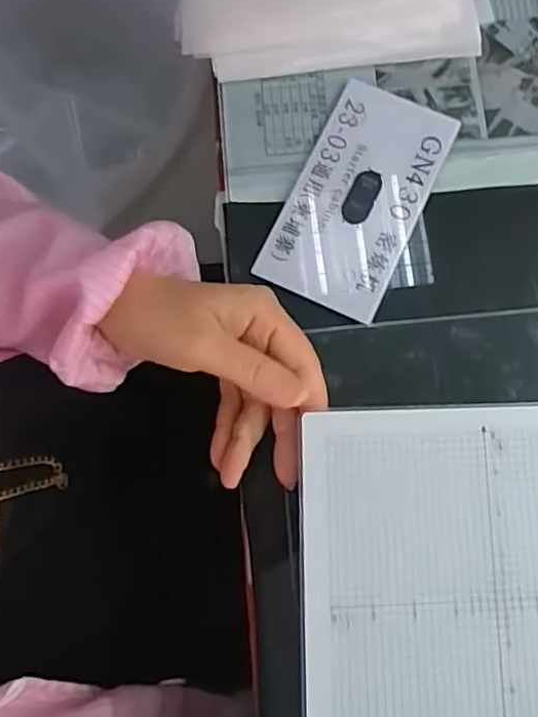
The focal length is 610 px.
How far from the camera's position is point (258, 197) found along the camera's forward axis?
39.3cm

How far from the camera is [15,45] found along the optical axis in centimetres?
84.3

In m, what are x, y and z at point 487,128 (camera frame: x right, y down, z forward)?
(0.146, -0.153, 0.382)

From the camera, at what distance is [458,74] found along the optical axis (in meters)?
0.39

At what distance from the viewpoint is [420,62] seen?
39.1cm

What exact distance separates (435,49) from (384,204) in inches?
4.68

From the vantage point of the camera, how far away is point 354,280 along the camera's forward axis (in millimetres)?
370

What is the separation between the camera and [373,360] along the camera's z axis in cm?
36.2

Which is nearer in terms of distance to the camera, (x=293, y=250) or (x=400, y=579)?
(x=400, y=579)

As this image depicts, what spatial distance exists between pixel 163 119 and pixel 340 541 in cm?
76.7

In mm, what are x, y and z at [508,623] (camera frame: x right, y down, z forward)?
(114, 124, 289)

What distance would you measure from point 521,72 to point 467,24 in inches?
1.95

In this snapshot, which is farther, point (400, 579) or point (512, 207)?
point (512, 207)

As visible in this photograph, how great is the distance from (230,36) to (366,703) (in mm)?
395

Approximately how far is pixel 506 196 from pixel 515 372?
0.381ft

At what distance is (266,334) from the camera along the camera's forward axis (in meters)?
0.30

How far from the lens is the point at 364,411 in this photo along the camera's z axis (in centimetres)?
30.1

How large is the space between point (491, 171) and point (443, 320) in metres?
0.11

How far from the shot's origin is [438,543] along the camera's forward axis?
0.30m

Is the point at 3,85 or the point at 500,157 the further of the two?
the point at 3,85

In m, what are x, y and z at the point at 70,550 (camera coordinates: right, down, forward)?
(-0.179, 0.175, 0.613)

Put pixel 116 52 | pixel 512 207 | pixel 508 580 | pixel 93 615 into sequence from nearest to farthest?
1. pixel 508 580
2. pixel 512 207
3. pixel 93 615
4. pixel 116 52

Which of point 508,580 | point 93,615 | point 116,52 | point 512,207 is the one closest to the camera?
point 508,580
